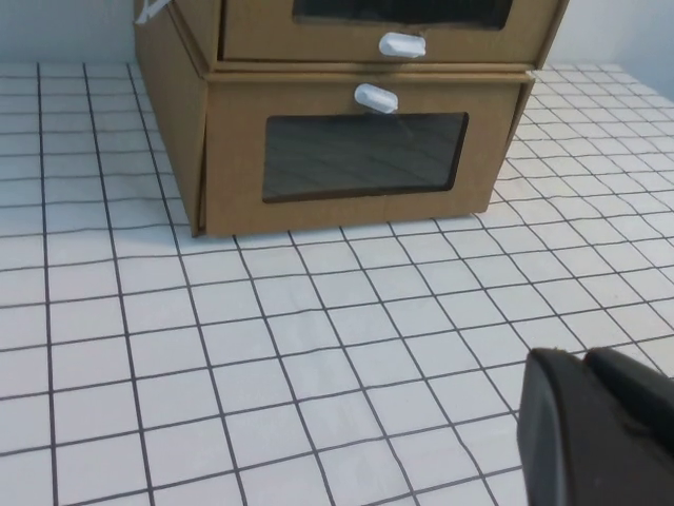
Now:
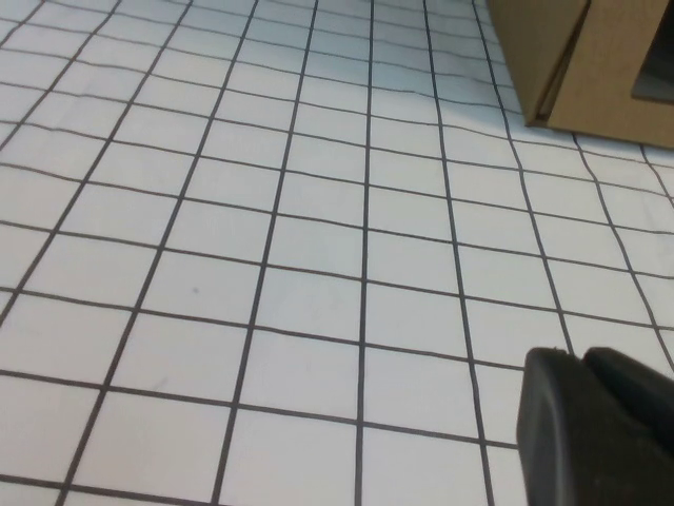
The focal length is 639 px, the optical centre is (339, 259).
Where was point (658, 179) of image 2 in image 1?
[301, 259]
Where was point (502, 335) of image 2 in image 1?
[176, 455]
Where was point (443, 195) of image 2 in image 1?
[122, 333]
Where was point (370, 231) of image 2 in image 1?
[55, 393]
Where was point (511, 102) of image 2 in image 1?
[179, 215]
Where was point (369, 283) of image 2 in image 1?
[58, 447]
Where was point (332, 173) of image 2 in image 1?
[15, 342]
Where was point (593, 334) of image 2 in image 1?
[248, 426]
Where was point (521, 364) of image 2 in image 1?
[192, 475]
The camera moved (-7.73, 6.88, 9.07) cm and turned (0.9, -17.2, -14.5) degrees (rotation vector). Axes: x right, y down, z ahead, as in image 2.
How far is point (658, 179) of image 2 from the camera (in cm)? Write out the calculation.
Same point in image 1: (301, 259)
Lens distortion: small
Corrected for the turn = (301, 259) rotated by (-0.9, 17.2, 14.5) degrees = (494, 284)
Parallax in x = 494 - 658 = -164 px
Pixels from centre = 494 - 339 = 155 px
Depth = (focal length * move right - pixels from centre * move ahead) / parallax = (639 * (-7.73) - 155 * 9.07) / (-164) = (-4939.47 - 1405.85) / (-164) = -6345.32 / (-164) = 38.7 cm
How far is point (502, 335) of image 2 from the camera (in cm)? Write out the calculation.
Same point in image 1: (176, 455)
Lens distortion: small
Corrected for the turn = (176, 455) rotated by (-0.9, 17.2, 14.5) degrees = (326, 436)
Parallax in x = 326 - 502 = -176 px
Pixels from centre = 326 - 339 = -13 px
Depth = (focal length * move right - pixels from centre * move ahead) / parallax = (639 * (-7.73) - (-13) * 9.07) / (-176) = (-4939.47 - (-117.91)) / (-176) = -4821.56 / (-176) = 27.4 cm
